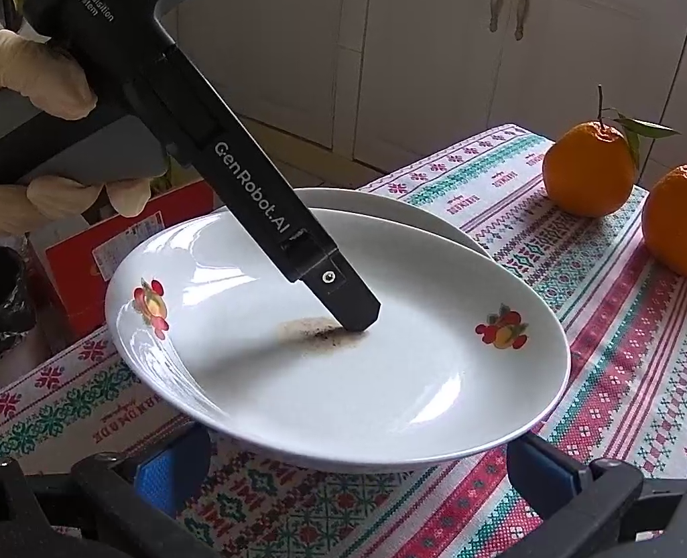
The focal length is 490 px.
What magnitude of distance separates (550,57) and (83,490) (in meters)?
1.09

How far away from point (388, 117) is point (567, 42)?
524mm

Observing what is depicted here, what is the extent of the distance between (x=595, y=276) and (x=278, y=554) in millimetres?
280

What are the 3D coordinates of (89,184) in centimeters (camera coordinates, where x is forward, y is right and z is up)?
(18.8, -10.6, 4.1)

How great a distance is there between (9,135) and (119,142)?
0.155 ft

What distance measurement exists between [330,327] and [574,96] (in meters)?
0.97

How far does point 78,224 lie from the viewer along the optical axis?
2.434ft

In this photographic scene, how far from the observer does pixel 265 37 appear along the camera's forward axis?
139.8 centimetres

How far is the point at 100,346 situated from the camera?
0.805 ft

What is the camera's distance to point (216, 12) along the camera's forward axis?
1.47 m

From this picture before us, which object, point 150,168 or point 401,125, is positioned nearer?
point 150,168

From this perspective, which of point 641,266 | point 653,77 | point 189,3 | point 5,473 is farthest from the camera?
point 189,3

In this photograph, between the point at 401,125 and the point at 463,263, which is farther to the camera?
the point at 401,125

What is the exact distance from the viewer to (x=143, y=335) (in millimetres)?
142

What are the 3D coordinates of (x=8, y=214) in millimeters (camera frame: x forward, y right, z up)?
(168, -135, 29)

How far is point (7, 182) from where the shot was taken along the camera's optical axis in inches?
6.66

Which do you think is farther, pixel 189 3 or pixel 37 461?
pixel 189 3

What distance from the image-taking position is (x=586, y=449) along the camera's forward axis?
218 millimetres

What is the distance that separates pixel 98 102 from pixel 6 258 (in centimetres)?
78.6

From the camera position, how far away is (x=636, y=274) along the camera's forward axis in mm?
335

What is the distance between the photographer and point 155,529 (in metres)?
0.06

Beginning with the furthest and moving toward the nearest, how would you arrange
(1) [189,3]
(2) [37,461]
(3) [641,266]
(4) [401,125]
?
(1) [189,3] → (4) [401,125] → (3) [641,266] → (2) [37,461]

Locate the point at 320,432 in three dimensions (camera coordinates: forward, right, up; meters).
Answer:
(0.143, -0.007, -0.045)
